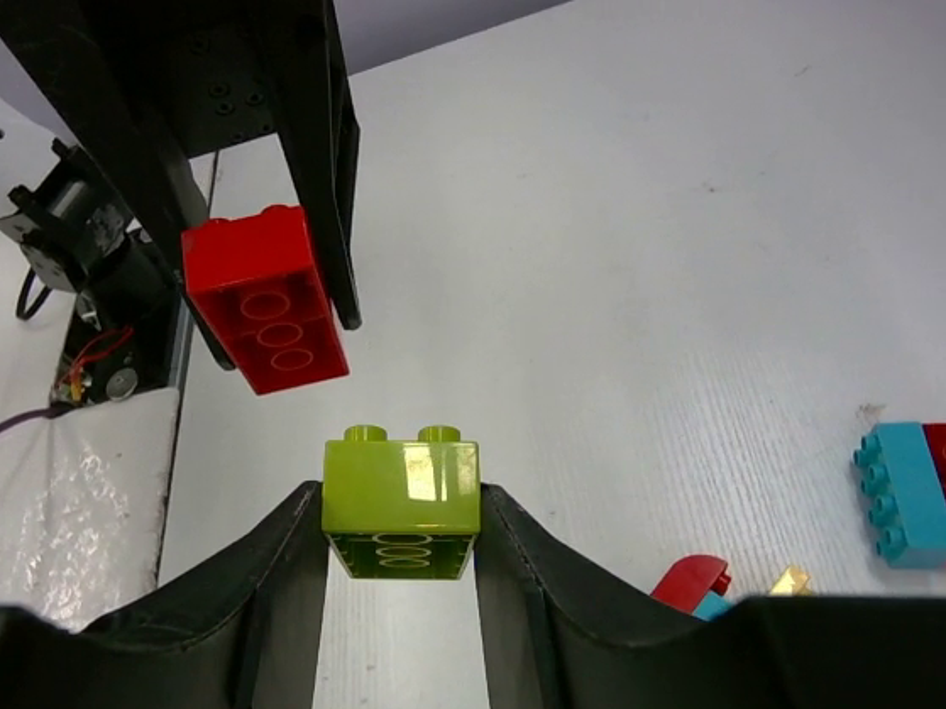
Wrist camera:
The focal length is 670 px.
I'm curious how wide the red lego near (254,283) is.
A. 3.2 centimetres B. 1.4 centimetres C. 6.9 centimetres
=> A
closest to cam between the red lego near (254,283) and the lime green lego near (400,498)?
A. the red lego B. the lime green lego
=> B
